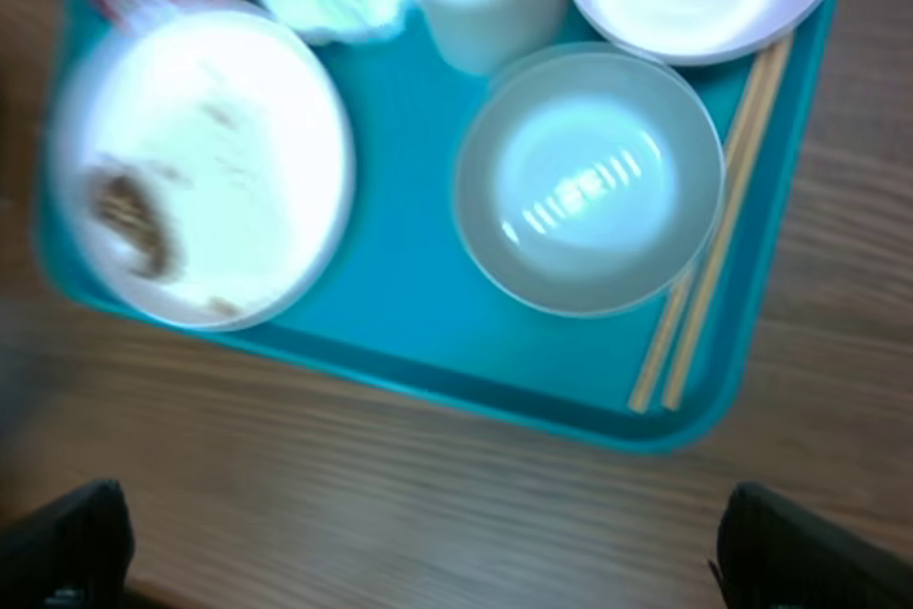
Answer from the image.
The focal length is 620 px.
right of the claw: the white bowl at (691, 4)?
yes
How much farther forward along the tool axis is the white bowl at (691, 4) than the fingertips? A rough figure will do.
10 inches
